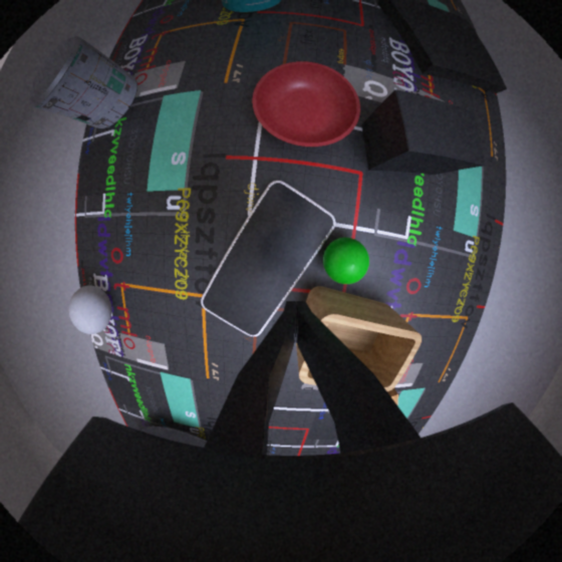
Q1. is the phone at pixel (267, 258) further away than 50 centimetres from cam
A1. No

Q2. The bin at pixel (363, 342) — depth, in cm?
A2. Approx. 22.5 centimetres

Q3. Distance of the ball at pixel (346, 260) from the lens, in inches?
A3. Approx. 6.4 inches

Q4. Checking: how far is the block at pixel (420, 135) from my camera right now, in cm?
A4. Approx. 10.3 centimetres

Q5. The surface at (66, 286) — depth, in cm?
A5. Approx. 86.4 centimetres

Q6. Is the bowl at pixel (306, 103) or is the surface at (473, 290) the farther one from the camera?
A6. The surface at (473, 290)

